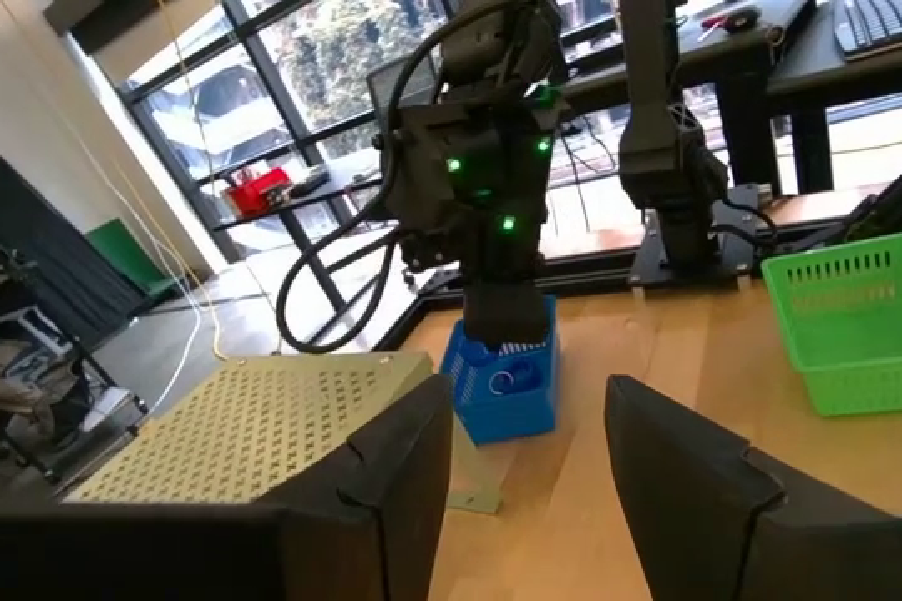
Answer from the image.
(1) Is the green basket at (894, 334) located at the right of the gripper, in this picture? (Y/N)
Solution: Y
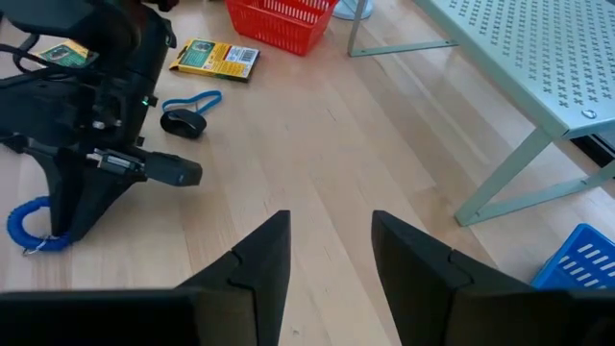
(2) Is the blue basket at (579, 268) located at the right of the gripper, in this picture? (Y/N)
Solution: Y
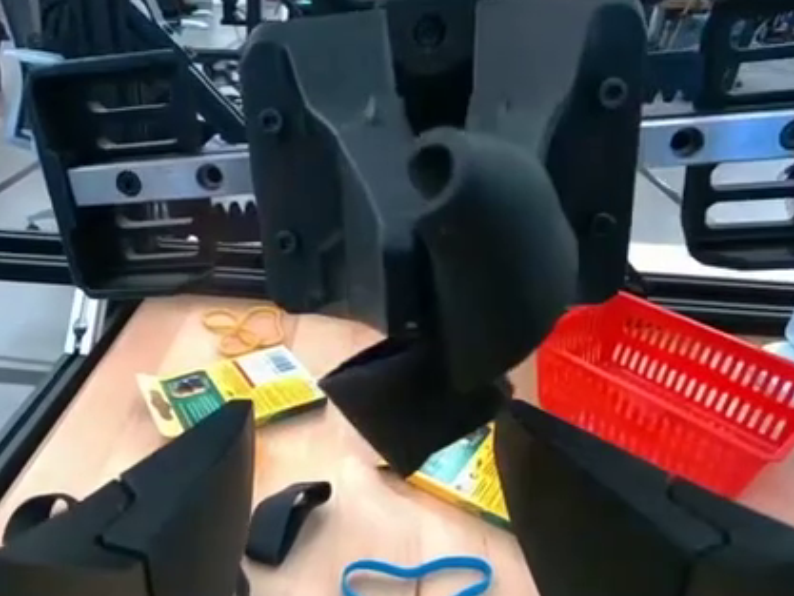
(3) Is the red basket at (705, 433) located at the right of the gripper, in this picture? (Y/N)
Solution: Y
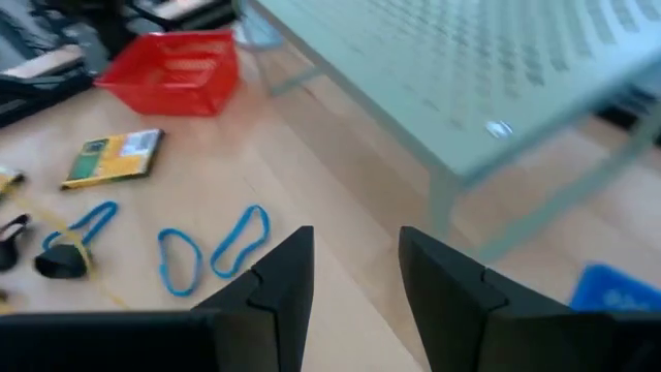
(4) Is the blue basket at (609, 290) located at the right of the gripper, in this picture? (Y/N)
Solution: Y
